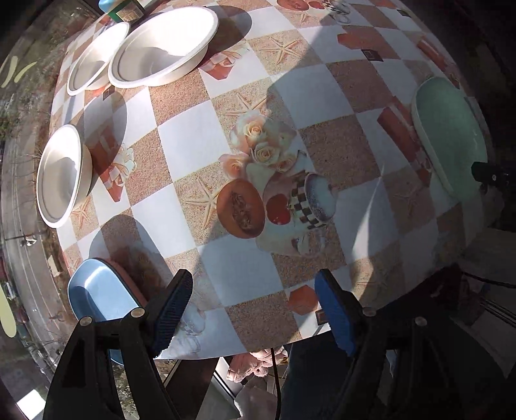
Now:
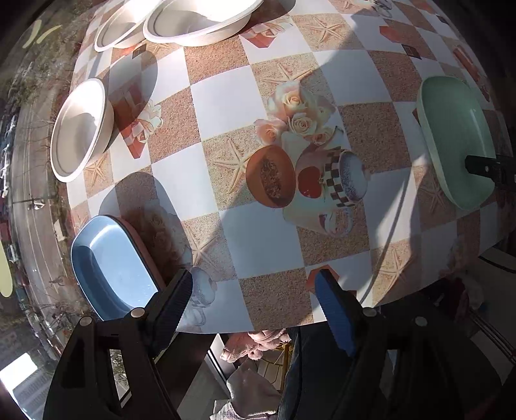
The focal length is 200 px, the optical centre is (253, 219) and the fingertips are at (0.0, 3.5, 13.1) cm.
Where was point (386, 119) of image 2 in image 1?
[349, 134]
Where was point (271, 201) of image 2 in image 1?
[243, 233]
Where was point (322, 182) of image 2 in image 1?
[290, 208]
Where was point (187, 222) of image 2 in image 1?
[170, 259]
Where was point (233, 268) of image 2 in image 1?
[217, 298]
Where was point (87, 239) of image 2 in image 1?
[81, 280]
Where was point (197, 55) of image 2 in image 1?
[161, 94]
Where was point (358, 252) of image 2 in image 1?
[335, 269]
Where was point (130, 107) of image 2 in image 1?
[106, 151]
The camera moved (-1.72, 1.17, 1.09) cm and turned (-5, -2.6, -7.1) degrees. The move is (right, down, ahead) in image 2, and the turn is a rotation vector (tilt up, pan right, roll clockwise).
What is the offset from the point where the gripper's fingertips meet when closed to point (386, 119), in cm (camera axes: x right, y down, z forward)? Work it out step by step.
Match in image 1: (349, 134)
Lens distortion: too large to triangulate
Depth ≈ 14.7 cm
Right of the camera ≈ 13.1 cm
Down from the camera ≈ -9.8 cm
Offset = (right, down, depth) - fingertips = (13.1, -9.8, 14.7) - (0.0, 3.5, 13.1) = (13.1, -13.3, 1.6) cm
Would the fingertips close on that exact spot? no
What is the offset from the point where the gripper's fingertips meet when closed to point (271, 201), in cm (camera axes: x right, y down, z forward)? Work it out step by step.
Match in image 1: (243, 233)
Lens distortion: small
With the camera's turn undone = (243, 233) rotated by (5, 2.6, 7.1) degrees = (252, 215)
Shift in x = 252 - 271 = -19 px
Pixels from centre = 252 - 253 = -1 px
Depth = (focal length × move right - pixels from centre × move ahead) / shift = (200 × (-1.72) - (-1) × 1.09) / (-19) = (-344 - (-1.09)) / (-19) = -342.91 / (-19) = 18.0 cm
Right of the camera = (x - centre x) × depth / focal length = (271 - 253) × 18.0 / 200 = 1.6 cm
Down from the camera = (y - centre y) × depth / focal length = (201 - 219) × 18.0 / 200 = -1.6 cm
Offset = (right, down, depth) - fingertips = (1.6, -1.6, 18.0) - (0.0, 3.5, 13.1) = (1.6, -5.1, 4.9) cm
Would the fingertips close on that exact spot? no
